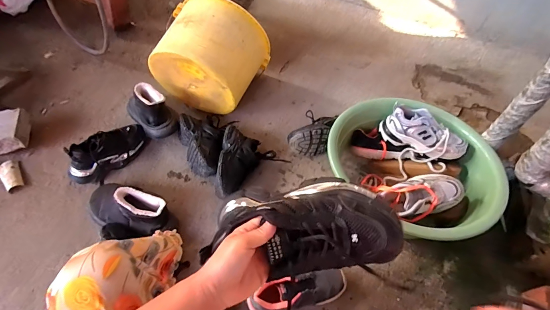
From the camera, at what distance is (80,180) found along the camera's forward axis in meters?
0.924

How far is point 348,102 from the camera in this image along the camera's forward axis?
3.971ft

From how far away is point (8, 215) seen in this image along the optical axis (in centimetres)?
88.8

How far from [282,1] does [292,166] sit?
3.222 ft

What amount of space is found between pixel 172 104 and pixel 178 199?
1.271 feet

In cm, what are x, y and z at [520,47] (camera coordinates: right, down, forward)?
(102.0, -45.0, 132.5)

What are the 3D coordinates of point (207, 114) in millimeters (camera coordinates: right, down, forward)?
(-246, -151, 1126)

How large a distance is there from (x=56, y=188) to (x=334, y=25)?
4.341 ft

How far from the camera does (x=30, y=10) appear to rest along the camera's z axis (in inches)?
57.11

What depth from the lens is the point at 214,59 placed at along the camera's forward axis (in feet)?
3.041

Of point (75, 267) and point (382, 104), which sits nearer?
point (75, 267)

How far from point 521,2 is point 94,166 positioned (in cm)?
169.1

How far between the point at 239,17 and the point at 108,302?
0.955m

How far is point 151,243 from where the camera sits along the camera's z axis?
1.606 feet

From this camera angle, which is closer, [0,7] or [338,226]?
[338,226]

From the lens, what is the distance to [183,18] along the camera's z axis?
1.017 meters

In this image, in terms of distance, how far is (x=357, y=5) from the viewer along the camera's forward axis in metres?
1.509

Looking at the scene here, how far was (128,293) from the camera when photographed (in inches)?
14.16

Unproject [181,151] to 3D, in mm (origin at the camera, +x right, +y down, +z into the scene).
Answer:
(-312, -15, 1029)

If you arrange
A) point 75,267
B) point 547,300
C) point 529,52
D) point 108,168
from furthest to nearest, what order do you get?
point 529,52 → point 108,168 → point 547,300 → point 75,267

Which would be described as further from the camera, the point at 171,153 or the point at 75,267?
the point at 171,153

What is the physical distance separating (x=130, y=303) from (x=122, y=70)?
106.1cm

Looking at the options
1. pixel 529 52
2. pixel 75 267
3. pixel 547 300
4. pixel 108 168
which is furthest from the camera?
pixel 529 52
